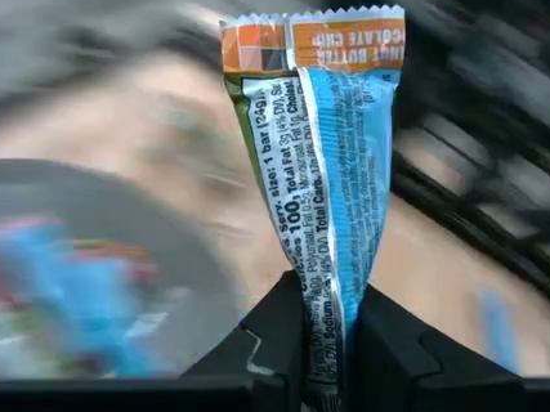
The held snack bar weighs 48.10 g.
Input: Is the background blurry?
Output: Yes, the background is blurred.
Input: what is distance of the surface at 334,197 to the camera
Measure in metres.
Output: 0.088
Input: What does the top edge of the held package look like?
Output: It has a zigzag, saw-toothed edge.
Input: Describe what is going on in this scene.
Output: A black gripper is pinching a wrapped snack bar and holding it up close to the camera. Behind it, the background is blurred, with a dark grey round shape on the left that has blue and other colourful items on it. A pale brown surface and some black structures fill the rest of the view.
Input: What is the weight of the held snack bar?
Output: 48.10 g
